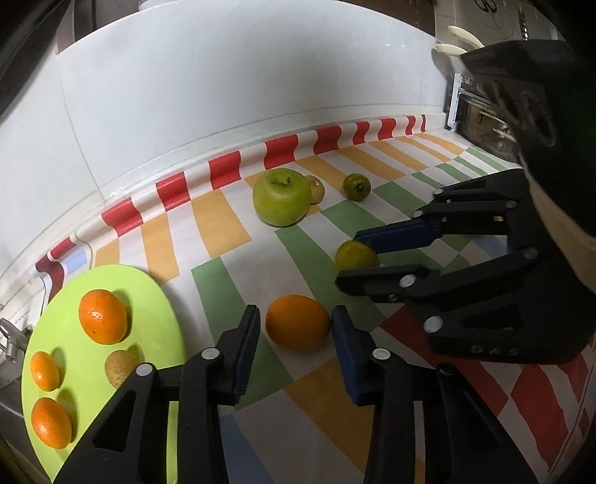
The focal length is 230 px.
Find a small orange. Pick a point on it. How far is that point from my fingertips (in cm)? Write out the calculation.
Where the fingertips would meet: at (295, 312), depth: about 13.1 cm
Small orange: at (297, 321), depth: about 11.0 cm
Forward = object depth - fingertip depth = 11.0 - 13.1 = -2.1 cm
Right of the fingertips: about 0.1 cm
Down from the fingertips: about -0.1 cm
Total distance = sqrt(forward^2 + right^2 + down^2) = sqrt((-2.1)^2 + 0.1^2 + (-0.1)^2) = 2.1 cm
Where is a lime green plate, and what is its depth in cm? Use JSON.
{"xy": [154, 337], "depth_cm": 11.8}
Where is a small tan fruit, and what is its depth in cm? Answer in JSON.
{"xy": [121, 363], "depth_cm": 9.3}
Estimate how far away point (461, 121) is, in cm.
40.2
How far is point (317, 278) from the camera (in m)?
0.16
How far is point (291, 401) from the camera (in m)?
0.10
